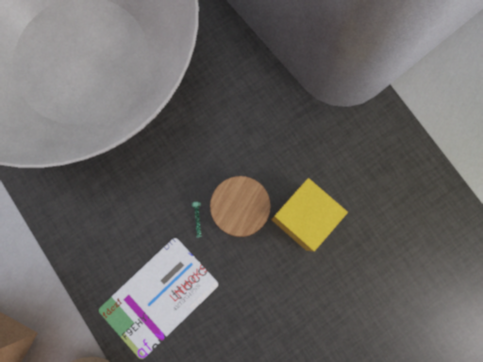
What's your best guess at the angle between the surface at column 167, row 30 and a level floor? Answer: 50°
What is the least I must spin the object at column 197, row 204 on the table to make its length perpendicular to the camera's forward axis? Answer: 84°
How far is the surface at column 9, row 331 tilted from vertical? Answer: 0°
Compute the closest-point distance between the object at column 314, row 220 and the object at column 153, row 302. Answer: 6.8 cm
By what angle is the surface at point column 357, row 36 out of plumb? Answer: 0°
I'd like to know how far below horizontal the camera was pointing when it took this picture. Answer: 81°
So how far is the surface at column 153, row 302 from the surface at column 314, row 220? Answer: 14.8 cm
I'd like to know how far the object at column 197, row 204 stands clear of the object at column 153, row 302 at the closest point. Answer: 1.3 cm
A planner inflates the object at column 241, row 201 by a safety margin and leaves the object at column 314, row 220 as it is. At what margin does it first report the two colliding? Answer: 0.4 cm
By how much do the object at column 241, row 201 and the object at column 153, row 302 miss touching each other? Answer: 3.2 cm
